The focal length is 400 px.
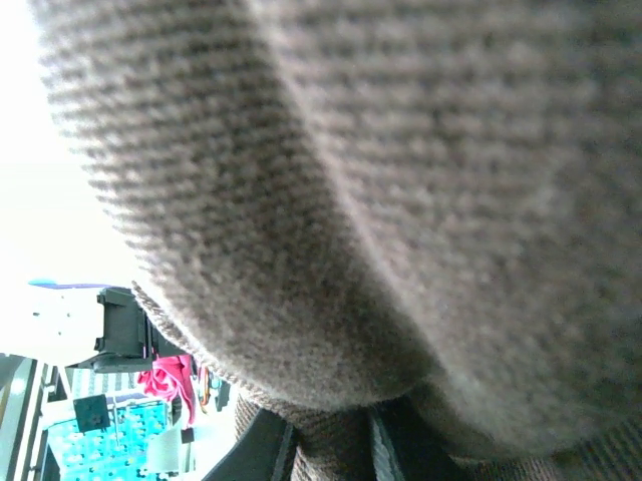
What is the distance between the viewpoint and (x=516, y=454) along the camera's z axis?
0.200 feet

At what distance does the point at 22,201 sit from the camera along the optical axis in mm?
630

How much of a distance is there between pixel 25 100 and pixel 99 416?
347.8 cm

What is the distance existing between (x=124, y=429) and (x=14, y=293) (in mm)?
3543

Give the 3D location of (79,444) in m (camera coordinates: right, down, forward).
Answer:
(-2.006, 1.657, 3.184)

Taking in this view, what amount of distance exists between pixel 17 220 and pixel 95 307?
1.264 feet

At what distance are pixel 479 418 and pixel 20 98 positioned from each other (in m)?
0.685

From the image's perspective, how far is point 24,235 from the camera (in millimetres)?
671

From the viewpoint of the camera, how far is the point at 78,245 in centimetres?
71.5

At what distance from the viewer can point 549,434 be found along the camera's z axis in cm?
6.0

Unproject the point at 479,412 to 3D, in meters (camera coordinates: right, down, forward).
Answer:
(0.026, 0.028, 0.065)

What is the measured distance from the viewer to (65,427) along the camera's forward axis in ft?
10.485

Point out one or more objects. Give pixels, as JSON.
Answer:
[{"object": "pants", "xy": [351, 180]}]

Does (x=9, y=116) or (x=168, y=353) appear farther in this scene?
(x=9, y=116)

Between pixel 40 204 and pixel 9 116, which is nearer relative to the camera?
pixel 9 116

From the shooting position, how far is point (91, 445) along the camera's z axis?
319.1cm

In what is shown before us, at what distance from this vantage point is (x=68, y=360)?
1.260 feet

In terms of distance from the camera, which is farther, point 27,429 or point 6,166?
point 27,429
